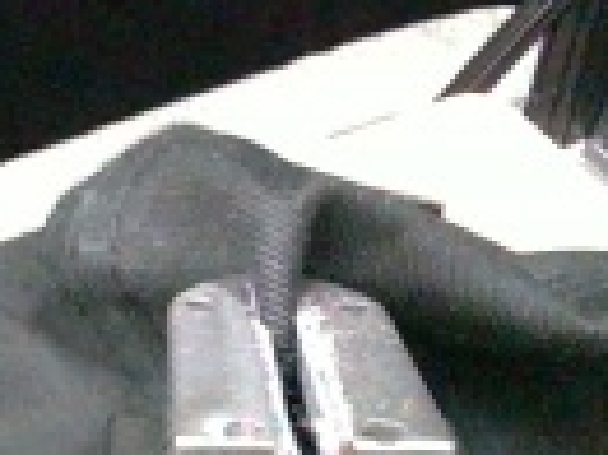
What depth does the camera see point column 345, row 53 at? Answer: I'd estimate 138.7cm.
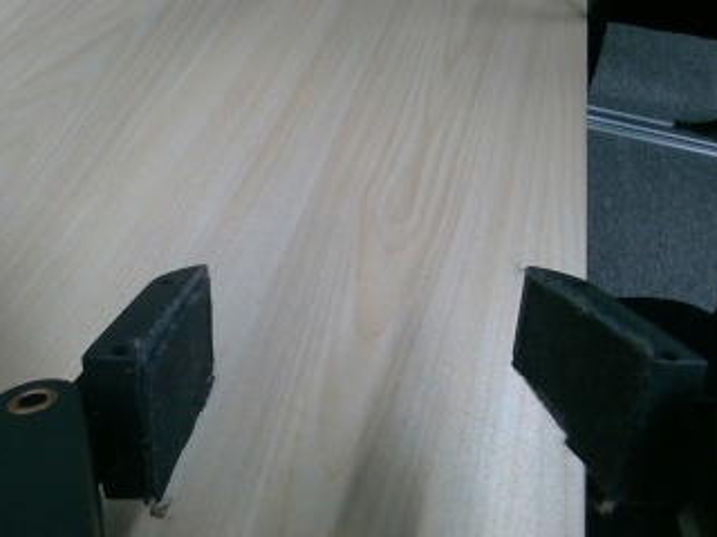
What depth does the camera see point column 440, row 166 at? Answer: I'd estimate 20.7cm.
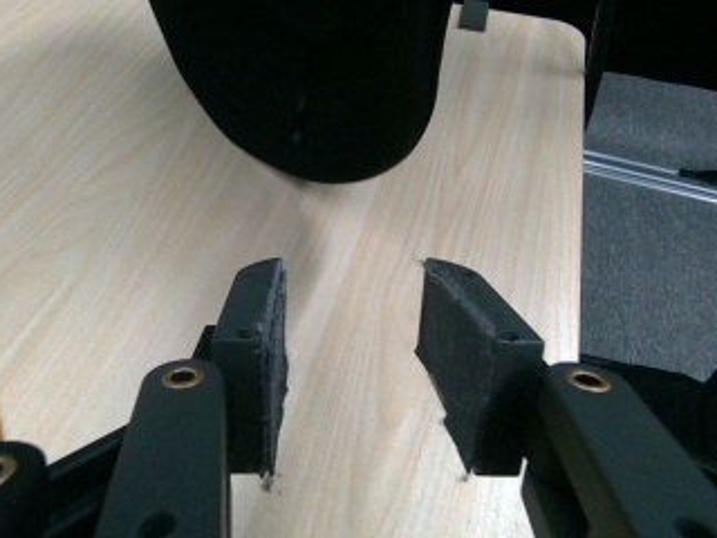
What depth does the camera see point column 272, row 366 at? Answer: I'd estimate 8.1cm.
